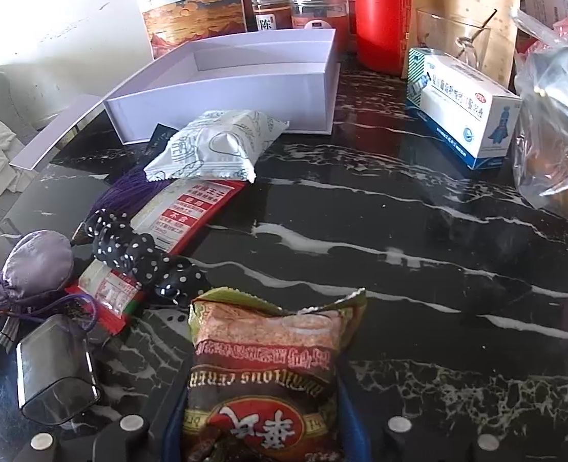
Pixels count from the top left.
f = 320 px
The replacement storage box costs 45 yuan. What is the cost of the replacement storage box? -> 45 yuan.
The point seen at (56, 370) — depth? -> 10.6 cm
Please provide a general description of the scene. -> A number of household items are spread across a cluttered surface, including an open pale box, a printed carton and several packets. A gripper at the bottom of the view is positioned around a snack packet with a red label. Various containers stand in the background.
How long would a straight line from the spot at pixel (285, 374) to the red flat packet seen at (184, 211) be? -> 15.1 cm
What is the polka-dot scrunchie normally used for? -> It is normally used for tying back hair.
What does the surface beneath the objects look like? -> The surface is glossy and black with white, marble-like veins.
